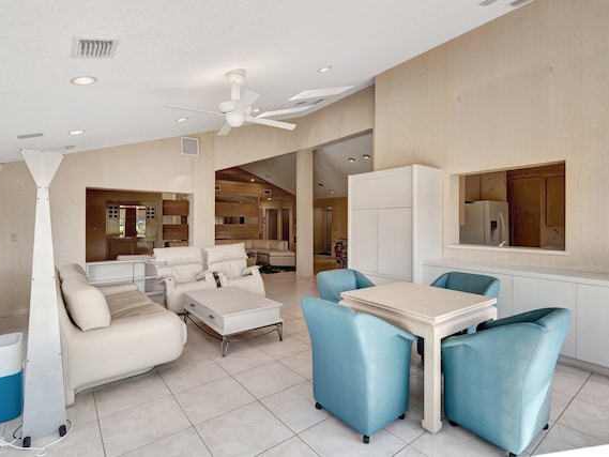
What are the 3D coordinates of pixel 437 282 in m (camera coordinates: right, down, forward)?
(1.43, 0.58, 3.56)

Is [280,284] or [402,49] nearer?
[402,49]

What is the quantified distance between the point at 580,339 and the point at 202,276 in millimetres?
4946

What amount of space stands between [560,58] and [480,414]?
147 inches

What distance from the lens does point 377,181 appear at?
4734 mm

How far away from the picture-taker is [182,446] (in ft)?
6.92

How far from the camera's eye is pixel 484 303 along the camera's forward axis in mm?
2483

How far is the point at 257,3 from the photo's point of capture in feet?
6.71

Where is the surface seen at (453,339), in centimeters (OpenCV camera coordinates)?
(97, 72, 215)

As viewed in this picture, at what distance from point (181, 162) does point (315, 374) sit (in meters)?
5.98

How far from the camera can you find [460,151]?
4441mm

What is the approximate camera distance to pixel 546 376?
197 centimetres

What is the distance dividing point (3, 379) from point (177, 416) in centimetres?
124

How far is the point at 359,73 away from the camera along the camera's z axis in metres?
4.61

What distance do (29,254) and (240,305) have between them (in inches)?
153

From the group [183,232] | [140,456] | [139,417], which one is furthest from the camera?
[183,232]

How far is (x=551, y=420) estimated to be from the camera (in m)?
2.34

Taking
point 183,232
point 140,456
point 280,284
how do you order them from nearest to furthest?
1. point 140,456
2. point 280,284
3. point 183,232

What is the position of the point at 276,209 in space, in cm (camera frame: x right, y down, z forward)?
(-119, -82, 1418)

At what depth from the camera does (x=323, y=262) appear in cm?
1152

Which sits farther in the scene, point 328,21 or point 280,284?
point 280,284

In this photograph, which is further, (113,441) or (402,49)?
(402,49)

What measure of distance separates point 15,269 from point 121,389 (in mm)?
3747
